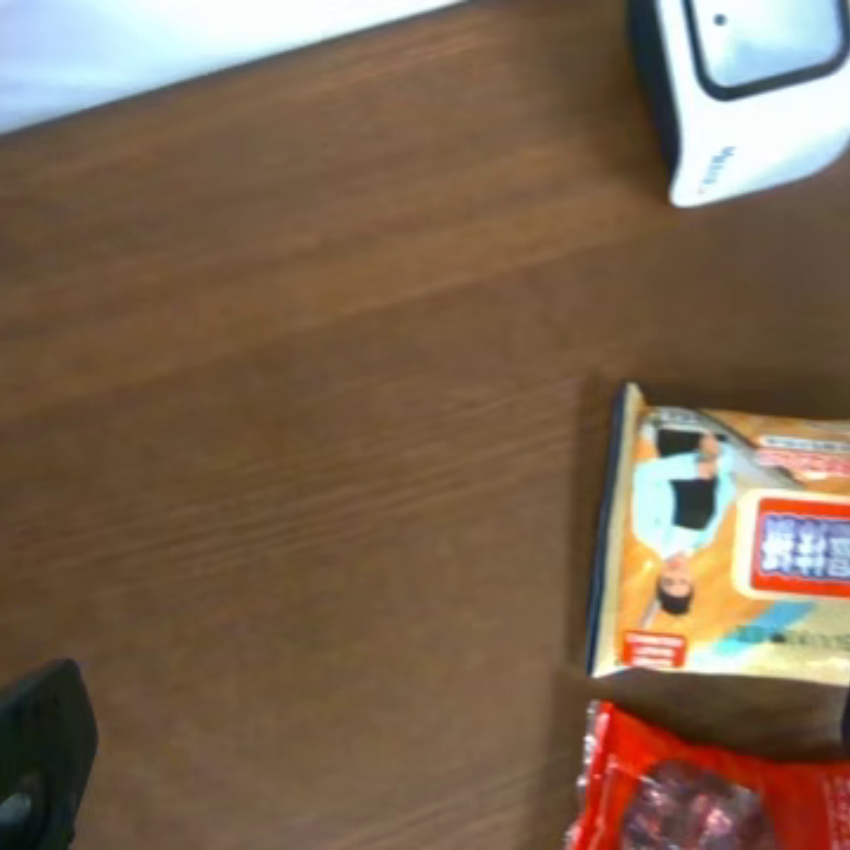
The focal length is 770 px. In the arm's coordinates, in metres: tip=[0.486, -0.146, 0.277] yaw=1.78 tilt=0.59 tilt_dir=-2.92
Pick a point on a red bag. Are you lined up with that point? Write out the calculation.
Red bag: pixel (678, 794)
Where the gripper would land: (476, 575)
Offset right in the image: about 0.090 m
Offset up in the image: about -0.094 m
Image right, in the arm's axes = (cos(yaw), sin(yaw)) = (cos(1.78), sin(1.78)) = (-0.208, 0.978)
Image up, in the arm's axes = (-sin(yaw), cos(yaw)) = (-0.978, -0.208)
Move = offset right * image right + offset up * image up = 0.090 * (-0.208, 0.978) + (-0.094) * (-0.978, -0.208) = (0.073, 0.108) m
Goal = tip + move = (0.486, -0.146) + (0.073, 0.108) = (0.559, -0.038) m
Length of the move = sqrt(0.073^2 + 0.108^2) = 0.130 m
Lined up (within 0.02 m)? 0.130 >= 0.02, so no
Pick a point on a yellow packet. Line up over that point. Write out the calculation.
Yellow packet: pixel (815, 541)
Where the gripper would land: (476, 575)
Offset right in the image: about 0.154 m
Offset up in the image: about 0.017 m
Image right, in the arm's axes = (cos(yaw), sin(yaw)) = (cos(1.78), sin(1.78)) = (-0.208, 0.978)
Image up, in the arm's axes = (-sin(yaw), cos(yaw)) = (-0.978, -0.208)
Move = offset right * image right + offset up * image up = 0.154 * (-0.208, 0.978) + 0.017 * (-0.978, -0.208) = (-0.049, 0.147) m
Goal = tip + move = (0.486, -0.146) + (-0.049, 0.147) = (0.437, 0.001) m
Length of the move = sqrt((-0.049)^2 + 0.147^2) = 0.155 m
Lined up before moving (within 0.02 m)? 0.155 >= 0.02, so no
